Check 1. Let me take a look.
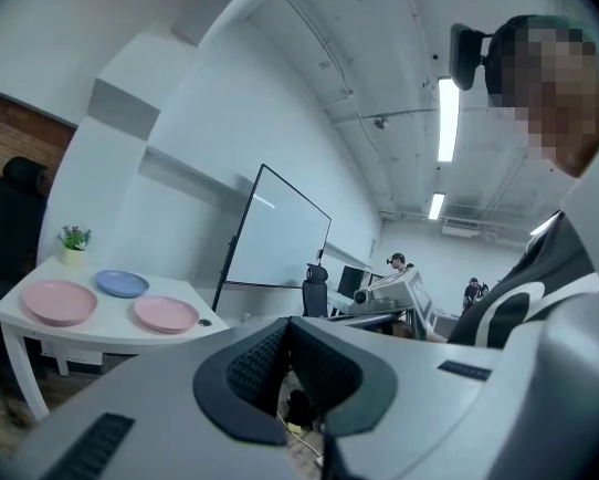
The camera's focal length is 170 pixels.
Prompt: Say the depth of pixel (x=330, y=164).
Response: Roughly 2.26 m

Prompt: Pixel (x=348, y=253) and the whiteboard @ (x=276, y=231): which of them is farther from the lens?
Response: Pixel (x=348, y=253)

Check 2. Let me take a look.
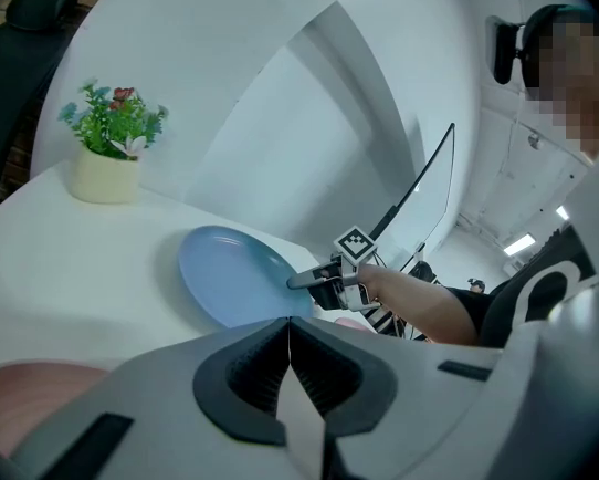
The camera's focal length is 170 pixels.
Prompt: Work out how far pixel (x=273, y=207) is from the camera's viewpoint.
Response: Roughly 0.73 m

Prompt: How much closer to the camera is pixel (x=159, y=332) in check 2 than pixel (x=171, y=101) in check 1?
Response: 0.56 m

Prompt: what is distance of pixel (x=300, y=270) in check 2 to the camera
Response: Roughly 0.51 m

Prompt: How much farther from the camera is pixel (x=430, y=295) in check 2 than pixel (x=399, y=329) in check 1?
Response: 0.09 m

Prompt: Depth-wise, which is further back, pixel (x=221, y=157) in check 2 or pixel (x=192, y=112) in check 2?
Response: Pixel (x=221, y=157) in check 2

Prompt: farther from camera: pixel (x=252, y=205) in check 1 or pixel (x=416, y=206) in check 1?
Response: Pixel (x=416, y=206) in check 1

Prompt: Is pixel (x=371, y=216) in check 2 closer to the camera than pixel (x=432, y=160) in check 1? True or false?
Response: True

